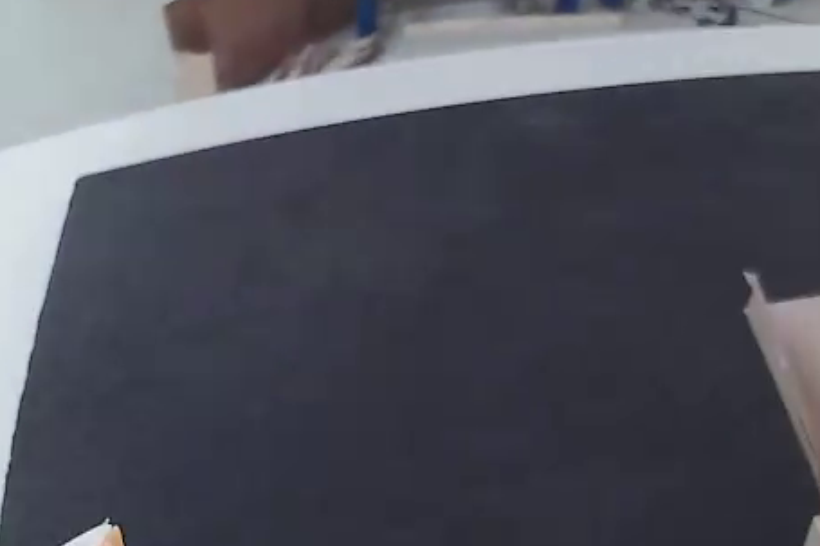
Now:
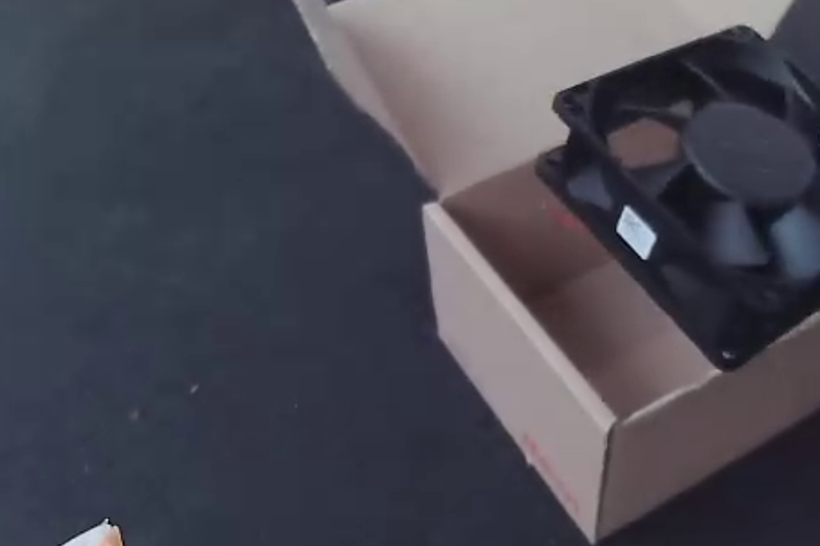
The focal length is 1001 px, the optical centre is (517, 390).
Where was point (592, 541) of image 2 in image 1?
out of view
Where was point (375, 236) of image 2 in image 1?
[742, 510]
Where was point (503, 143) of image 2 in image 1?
out of view
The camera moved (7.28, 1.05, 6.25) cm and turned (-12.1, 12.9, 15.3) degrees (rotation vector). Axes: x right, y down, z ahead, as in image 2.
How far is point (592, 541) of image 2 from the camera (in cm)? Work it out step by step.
In image 1: out of view, so can't triangulate
Depth by eye ≈ 40.2 cm
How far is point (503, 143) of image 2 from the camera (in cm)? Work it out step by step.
In image 1: out of view, so can't triangulate
Depth by eye ≈ 40.4 cm
